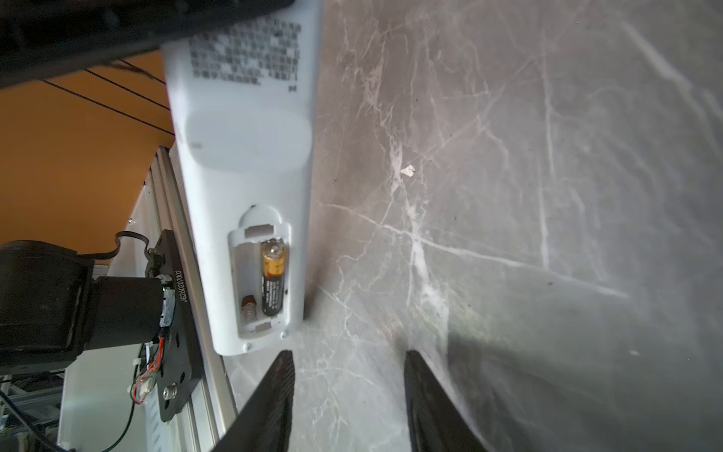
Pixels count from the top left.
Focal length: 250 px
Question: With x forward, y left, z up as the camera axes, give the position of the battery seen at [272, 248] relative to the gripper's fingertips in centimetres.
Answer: (2.0, 3.5, 3.8)

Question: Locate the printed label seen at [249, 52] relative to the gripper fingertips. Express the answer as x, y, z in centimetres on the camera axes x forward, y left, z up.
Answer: (-1.7, 3.0, 9.8)

